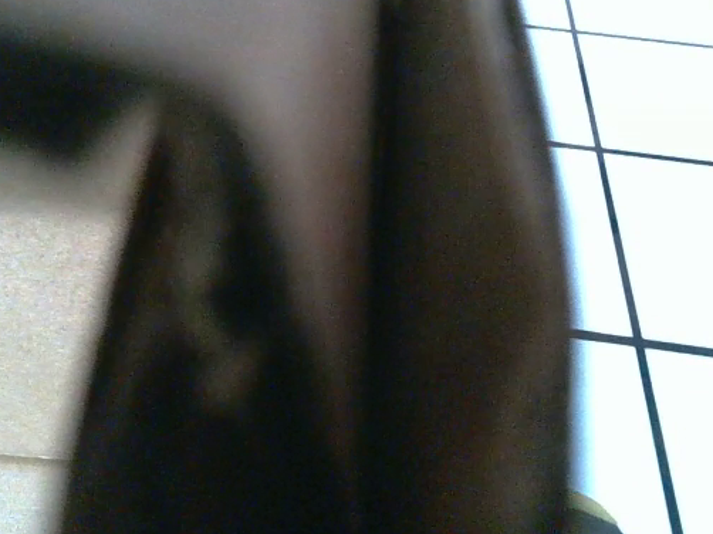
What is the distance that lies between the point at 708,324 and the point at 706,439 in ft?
0.148

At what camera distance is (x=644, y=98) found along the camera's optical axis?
28.0 centimetres

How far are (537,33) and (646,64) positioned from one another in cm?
6.0

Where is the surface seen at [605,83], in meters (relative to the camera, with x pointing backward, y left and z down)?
(-0.286, -0.128, -0.095)

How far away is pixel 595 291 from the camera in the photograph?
209 mm

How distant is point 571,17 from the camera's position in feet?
1.066

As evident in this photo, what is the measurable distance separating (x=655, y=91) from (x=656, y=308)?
137mm

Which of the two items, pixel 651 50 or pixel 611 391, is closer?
pixel 611 391

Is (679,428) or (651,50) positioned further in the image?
(651,50)

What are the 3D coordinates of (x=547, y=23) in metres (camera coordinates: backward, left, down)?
(-0.318, -0.110, -0.140)

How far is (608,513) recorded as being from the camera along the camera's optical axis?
0.537 ft

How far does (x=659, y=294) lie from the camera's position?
0.690 ft

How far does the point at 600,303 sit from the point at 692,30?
0.711 feet

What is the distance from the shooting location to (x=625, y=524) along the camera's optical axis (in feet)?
0.533

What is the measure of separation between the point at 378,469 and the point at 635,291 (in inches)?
6.66

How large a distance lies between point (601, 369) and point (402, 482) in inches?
5.51

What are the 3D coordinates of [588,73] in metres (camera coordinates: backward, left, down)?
(-0.292, -0.122, -0.102)

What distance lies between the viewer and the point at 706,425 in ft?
0.594

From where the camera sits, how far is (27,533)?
0.152 meters

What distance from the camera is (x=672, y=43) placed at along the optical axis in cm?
31.3
